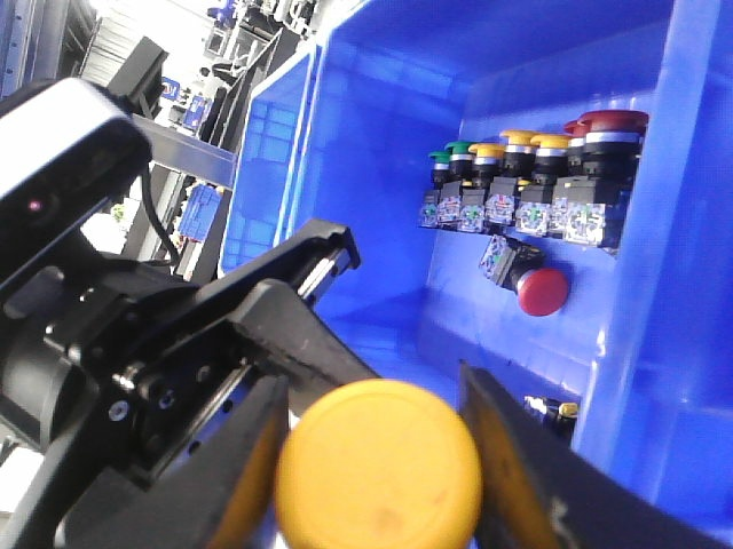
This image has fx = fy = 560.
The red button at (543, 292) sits 409 mm from the camera.
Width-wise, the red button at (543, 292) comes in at 35 mm.
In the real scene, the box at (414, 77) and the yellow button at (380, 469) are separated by 522 mm, point to point.
